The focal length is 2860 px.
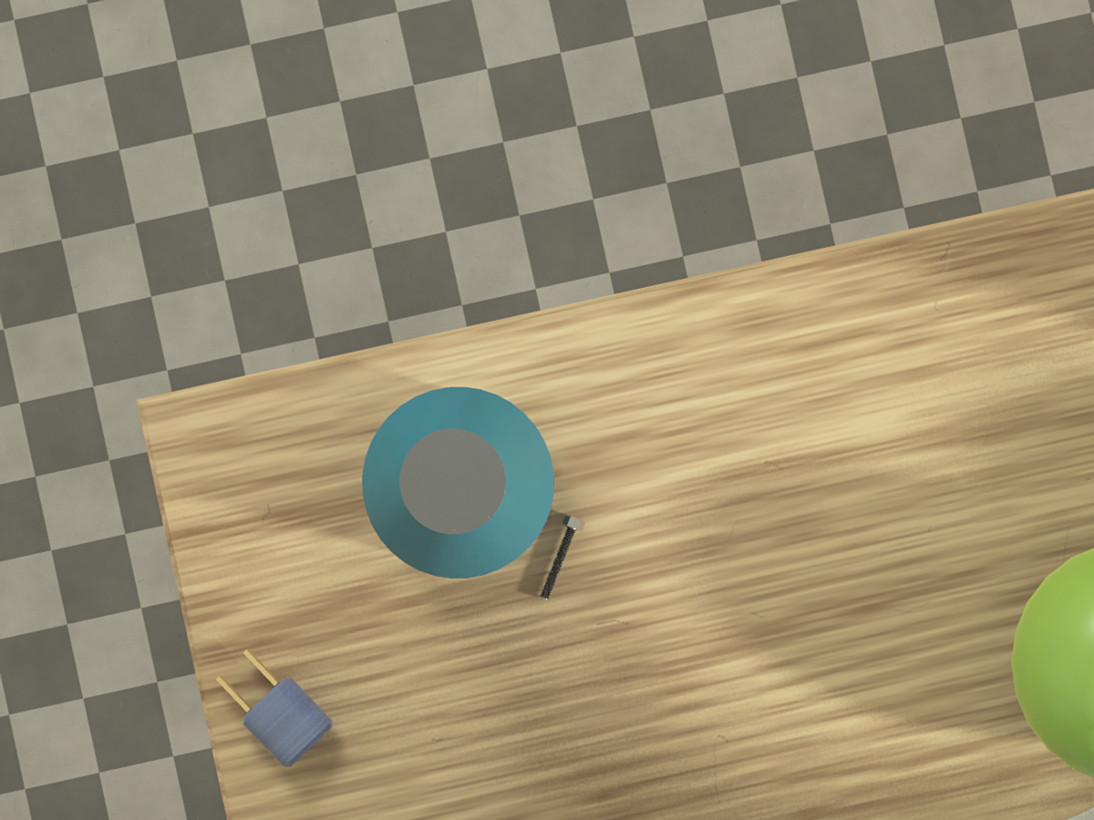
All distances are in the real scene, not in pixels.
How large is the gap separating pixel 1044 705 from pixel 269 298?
3.321 feet

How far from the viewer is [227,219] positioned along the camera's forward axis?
6.084ft

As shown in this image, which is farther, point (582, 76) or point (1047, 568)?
point (582, 76)

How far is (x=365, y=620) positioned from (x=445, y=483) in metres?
0.168

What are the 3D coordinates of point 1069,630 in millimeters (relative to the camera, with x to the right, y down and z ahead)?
(165, 70, 905)

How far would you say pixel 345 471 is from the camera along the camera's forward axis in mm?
970

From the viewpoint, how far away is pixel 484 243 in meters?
1.853

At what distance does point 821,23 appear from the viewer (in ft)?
6.095

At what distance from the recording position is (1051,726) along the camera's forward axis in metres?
0.914

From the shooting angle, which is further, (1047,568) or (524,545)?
(1047,568)

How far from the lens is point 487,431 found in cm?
83.9

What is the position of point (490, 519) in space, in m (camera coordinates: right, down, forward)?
(-0.016, 0.032, 0.833)

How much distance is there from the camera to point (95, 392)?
1.851m

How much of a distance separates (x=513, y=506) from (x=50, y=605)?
105.8 centimetres

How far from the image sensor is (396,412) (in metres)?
0.860

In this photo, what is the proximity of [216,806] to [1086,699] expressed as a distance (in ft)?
3.378

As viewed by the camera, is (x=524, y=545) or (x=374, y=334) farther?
(x=374, y=334)
